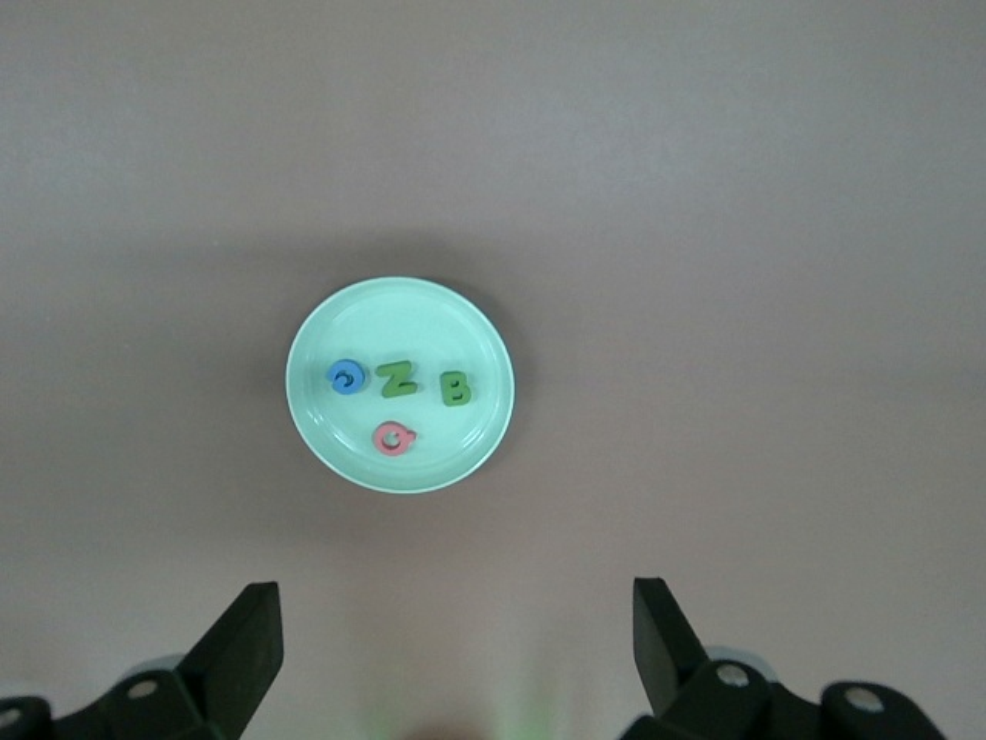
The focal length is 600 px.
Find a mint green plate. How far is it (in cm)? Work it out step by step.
Pixel: (378, 322)
Edge pixels: (287, 385), (513, 385)
Size in pixels = 513 - 287 = 226 px
True size ≈ 19.6 cm
Depth = focal length × true size / size in pixels = 600 × 19.6 / 226 = 52.0 cm
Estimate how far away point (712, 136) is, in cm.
48.1
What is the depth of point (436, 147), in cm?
48.3
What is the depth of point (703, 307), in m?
0.522
